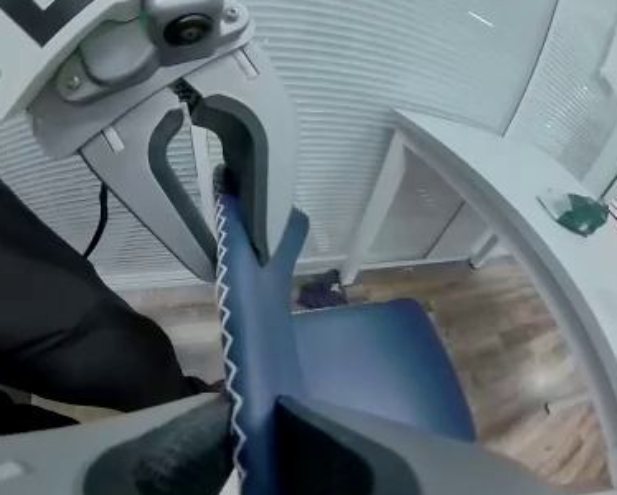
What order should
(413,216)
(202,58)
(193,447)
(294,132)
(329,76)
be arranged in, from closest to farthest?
(193,447)
(202,58)
(294,132)
(329,76)
(413,216)

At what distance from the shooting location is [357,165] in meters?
0.839

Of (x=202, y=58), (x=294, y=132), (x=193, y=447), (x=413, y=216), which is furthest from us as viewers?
(x=413, y=216)

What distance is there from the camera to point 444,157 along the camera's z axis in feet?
1.797

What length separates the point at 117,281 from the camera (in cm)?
89.7

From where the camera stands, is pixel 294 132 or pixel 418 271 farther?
pixel 418 271

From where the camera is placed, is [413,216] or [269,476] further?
[413,216]

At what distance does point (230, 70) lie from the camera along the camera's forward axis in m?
0.096

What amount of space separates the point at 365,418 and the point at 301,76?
716mm

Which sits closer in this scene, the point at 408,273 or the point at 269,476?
the point at 269,476

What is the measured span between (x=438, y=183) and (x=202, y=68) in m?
1.094

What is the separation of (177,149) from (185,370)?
2.492 ft

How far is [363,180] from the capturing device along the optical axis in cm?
89.2

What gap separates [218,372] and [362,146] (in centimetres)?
92.6

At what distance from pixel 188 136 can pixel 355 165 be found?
0.529 metres

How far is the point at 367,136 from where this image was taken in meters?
0.765

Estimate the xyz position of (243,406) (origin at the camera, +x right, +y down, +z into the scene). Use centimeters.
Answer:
(-2.6, 6.9, 9.1)

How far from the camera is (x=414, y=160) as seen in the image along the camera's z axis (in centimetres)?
87.9

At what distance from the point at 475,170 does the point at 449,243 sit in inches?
39.40

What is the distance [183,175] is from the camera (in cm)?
66.9

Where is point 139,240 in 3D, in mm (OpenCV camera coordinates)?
(-623, -40, 793)

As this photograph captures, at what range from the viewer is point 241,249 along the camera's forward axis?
130 mm

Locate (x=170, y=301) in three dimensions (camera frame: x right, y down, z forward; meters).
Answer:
(-0.593, 0.228, 0.951)
